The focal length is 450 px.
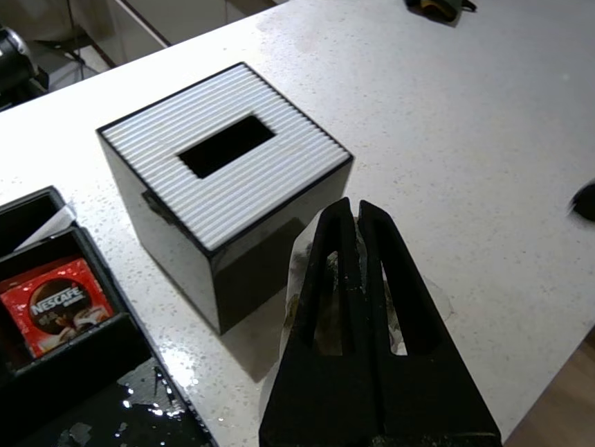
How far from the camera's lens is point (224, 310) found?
1.189 ft

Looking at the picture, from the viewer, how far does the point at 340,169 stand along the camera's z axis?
0.330 metres

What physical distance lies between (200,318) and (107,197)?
0.546 feet

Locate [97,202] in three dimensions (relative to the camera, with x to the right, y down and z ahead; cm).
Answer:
(-20.3, -2.1, 46.6)

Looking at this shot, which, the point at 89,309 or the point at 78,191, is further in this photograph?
the point at 78,191

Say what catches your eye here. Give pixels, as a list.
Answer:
- cup [302,260]

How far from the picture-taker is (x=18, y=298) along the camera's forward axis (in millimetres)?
349

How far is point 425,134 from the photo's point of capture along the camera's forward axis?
1.862 ft

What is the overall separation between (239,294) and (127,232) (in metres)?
0.159

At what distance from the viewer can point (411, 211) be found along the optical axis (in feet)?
1.642

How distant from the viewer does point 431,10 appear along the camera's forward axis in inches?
28.06

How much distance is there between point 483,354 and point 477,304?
2.02 inches

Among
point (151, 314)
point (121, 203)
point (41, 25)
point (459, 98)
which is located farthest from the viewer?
point (41, 25)

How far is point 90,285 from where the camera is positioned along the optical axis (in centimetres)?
36.5

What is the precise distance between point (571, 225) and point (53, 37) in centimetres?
179.2

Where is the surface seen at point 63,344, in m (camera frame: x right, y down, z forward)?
(-0.166, 0.086, 0.323)

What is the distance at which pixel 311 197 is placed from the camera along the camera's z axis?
32.7 cm

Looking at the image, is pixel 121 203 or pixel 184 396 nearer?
pixel 184 396
